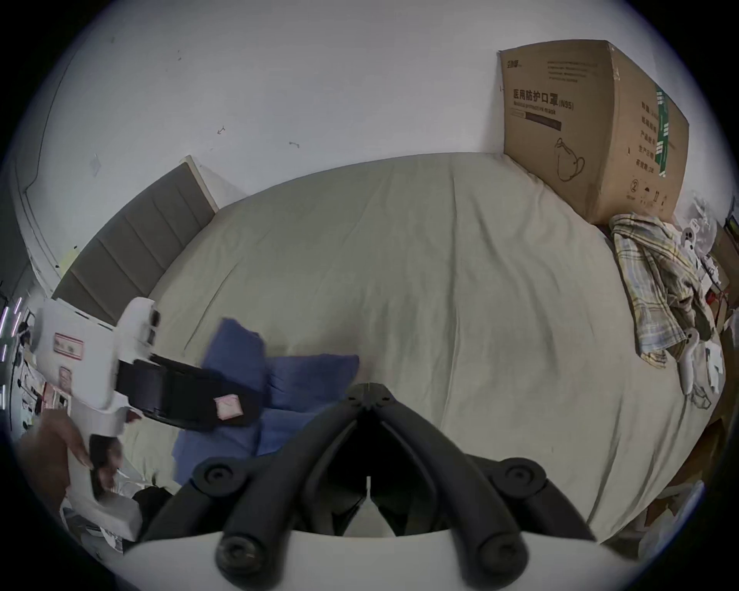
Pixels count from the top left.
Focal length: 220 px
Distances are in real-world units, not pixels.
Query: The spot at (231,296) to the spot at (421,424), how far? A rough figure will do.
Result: 45 centimeters
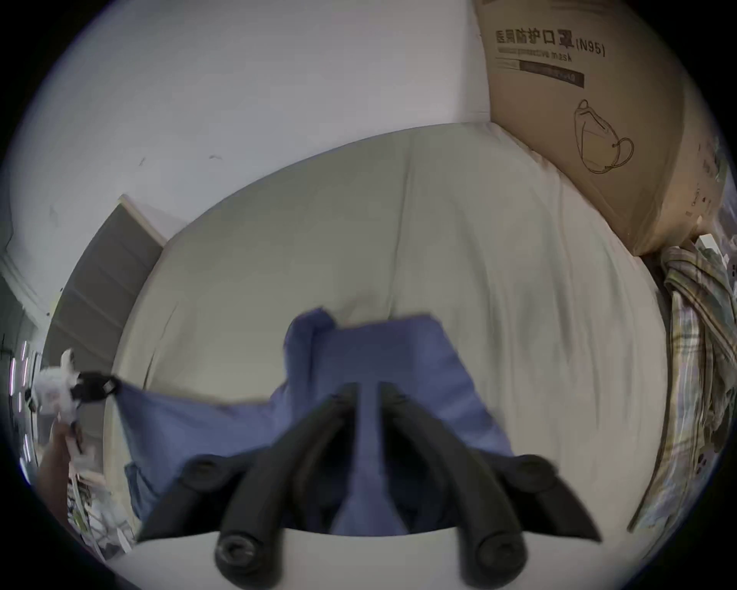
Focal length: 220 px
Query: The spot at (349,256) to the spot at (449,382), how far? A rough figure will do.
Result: 19 centimeters
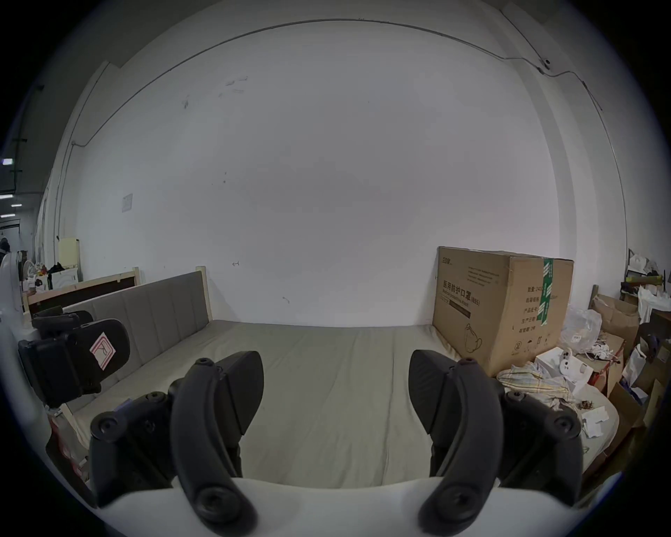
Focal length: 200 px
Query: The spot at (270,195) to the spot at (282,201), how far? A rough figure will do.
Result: 9 centimeters
